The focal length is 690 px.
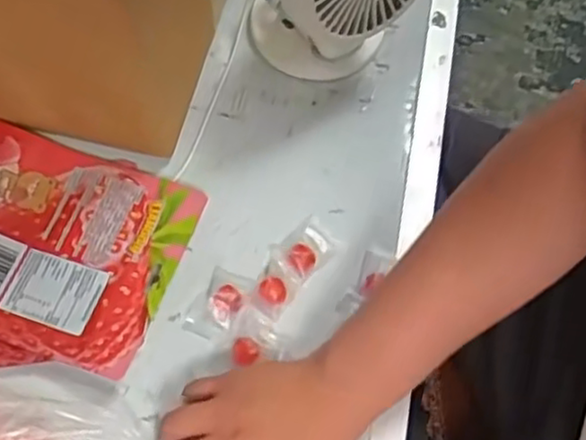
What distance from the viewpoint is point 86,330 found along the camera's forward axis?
48.9 centimetres

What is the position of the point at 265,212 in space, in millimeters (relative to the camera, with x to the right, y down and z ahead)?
(-22, -6, 542)

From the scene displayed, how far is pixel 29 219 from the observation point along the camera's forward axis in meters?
0.528

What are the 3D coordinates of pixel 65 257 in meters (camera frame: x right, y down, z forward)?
(-0.170, 0.028, 0.517)

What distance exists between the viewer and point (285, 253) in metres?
0.522

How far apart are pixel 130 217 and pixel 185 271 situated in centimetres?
5.9

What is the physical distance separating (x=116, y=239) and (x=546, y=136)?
30.9 centimetres

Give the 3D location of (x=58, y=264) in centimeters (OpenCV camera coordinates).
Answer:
(-17.4, 3.3, 51.5)

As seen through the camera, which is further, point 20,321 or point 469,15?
point 469,15

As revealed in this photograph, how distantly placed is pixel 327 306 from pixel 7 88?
0.278m

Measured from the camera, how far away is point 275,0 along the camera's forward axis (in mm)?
485

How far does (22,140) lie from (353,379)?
0.319m

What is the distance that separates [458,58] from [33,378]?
3.545ft

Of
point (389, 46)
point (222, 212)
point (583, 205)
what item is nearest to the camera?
point (583, 205)

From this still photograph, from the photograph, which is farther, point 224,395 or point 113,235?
point 113,235

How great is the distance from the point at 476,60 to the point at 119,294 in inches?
41.93

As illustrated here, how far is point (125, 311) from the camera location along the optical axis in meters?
0.492

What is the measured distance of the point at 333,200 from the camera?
0.552 metres

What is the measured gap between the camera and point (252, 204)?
544 millimetres

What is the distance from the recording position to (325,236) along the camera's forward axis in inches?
21.03

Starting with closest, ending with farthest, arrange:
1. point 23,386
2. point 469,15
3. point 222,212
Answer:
1. point 23,386
2. point 222,212
3. point 469,15

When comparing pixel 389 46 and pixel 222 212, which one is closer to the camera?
pixel 222 212

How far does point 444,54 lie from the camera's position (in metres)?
0.606
